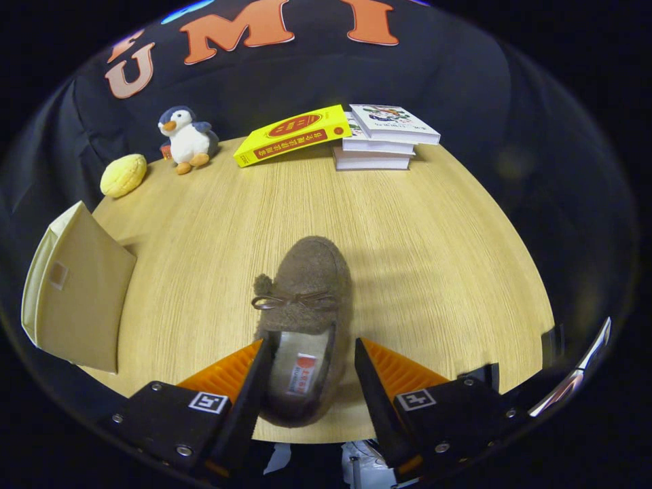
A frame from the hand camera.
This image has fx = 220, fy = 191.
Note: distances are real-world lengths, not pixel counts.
Distance (point x=352, y=149, point x=228, y=195) = 26 cm.
closer one (point x=307, y=347, point x=259, y=172) = Point x=307, y=347.
point x=352, y=149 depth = 39 cm.
point x=228, y=195 observed depth = 40 cm.
range point x=259, y=172 to point x=490, y=226 = 48 cm.
